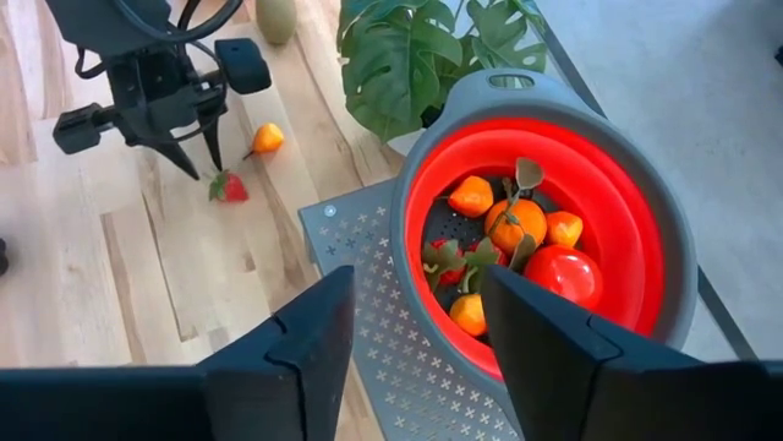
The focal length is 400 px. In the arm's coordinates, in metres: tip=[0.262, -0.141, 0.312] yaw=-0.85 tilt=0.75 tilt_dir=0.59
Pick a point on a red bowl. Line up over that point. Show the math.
Red bowl: pixel (636, 233)
Going straight down, the gripper lands at: (371, 342)
Error right in the picture ≈ 0.185 m
Error up in the picture ≈ 0.072 m
Picture right, in the arm's axes = (cos(yaw), sin(yaw)) = (cos(-0.85), sin(-0.85)) = (0.660, -0.751)
Picture up, in the arm's axes = (-sin(yaw), cos(yaw)) = (0.751, 0.660)
Move = error right * picture right + error up * picture up = 0.185 * (0.660, -0.751) + 0.072 * (0.751, 0.660) = (0.176, -0.091) m
New position = tip + move = (0.262, -0.141) + (0.176, -0.091) = (0.438, -0.232) m
Length of the move = sqrt(0.176^2 + (-0.091)^2) = 0.198 m
Lined up to begin with (within 0.02 m)? 0.198 >= 0.02, so no
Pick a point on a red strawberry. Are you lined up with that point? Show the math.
Red strawberry: pixel (228, 188)
Going straight down, the gripper lands at: (371, 342)
Error right in the picture ≈ -0.151 m
Error up in the picture ≈ 0.167 m
Picture right, in the arm's axes = (cos(yaw), sin(yaw)) = (cos(-0.85), sin(-0.85)) = (0.660, -0.751)
Picture up, in the arm's axes = (-sin(yaw), cos(yaw)) = (0.751, 0.660)
Move = error right * picture right + error up * picture up = -0.151 * (0.660, -0.751) + 0.167 * (0.751, 0.660) = (0.026, 0.224) m
New position = tip + move = (0.262, -0.141) + (0.026, 0.224) = (0.288, 0.083) m
Length of the move = sqrt(0.026^2 + 0.224^2) = 0.226 m
Lined up (within 0.02 m)? 0.226 >= 0.02, so no
